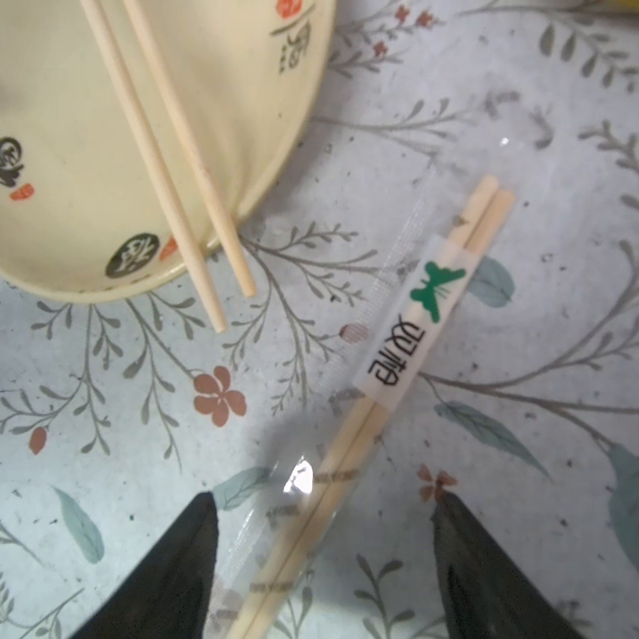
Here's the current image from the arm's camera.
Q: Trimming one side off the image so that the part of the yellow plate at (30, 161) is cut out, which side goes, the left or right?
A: Left.
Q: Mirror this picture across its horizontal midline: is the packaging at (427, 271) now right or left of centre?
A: Right.
